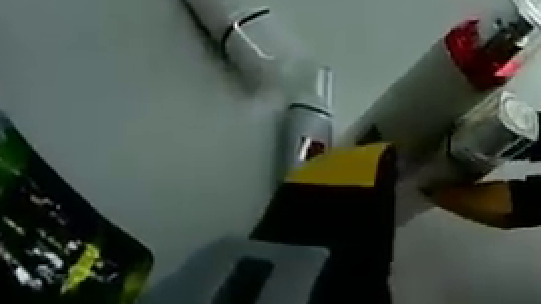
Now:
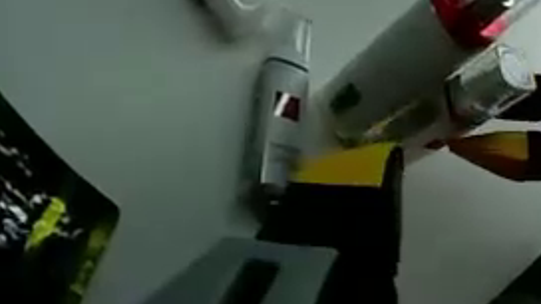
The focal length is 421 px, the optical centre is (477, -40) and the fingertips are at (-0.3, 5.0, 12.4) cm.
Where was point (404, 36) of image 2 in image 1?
[423, 79]
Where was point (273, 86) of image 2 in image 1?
[298, 132]
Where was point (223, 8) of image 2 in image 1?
[245, 59]
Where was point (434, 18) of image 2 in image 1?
[450, 61]
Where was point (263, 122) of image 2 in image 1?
[290, 167]
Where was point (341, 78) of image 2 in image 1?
[364, 121]
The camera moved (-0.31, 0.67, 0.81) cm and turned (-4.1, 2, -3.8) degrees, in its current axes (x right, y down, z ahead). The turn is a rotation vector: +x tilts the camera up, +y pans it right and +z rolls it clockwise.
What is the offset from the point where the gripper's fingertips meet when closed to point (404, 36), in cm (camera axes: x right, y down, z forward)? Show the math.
Match in image 1: (423, 79)
Lens distortion: small
Without the rotation = (423, 79) rotated by (4.1, -2, 3.8) degrees = (402, 43)
Shift in y = 43 - 36 = 7 px, too small to triangulate
Depth ≈ 21.2 cm
Right of the camera = (x - centre x) · depth / focal length = (404 - 477) · 21.2 / 421 = -3.7 cm
Down from the camera = (y - centre y) · depth / focal length = (36 - (-40)) · 21.2 / 421 = 3.8 cm
Offset = (right, down, depth) - fingertips = (-3.7, 3.8, 21.2) - (-0.3, 5.0, 12.4) = (-3.4, -1.2, 8.8) cm
Would the fingertips close on that exact spot? no
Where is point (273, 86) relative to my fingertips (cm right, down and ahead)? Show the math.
Match in image 1: (298, 132)
Lens distortion: too large to triangulate
Depth ≈ 20.4 cm
Right of the camera ≈ -11.2 cm
Down from the camera ≈ 6.9 cm
Offset = (right, down, depth) - fingertips = (-11.2, 6.9, 20.4) - (-0.3, 5.0, 12.4) = (-10.9, 1.9, 8.0) cm
Would the fingertips close on that exact spot? no
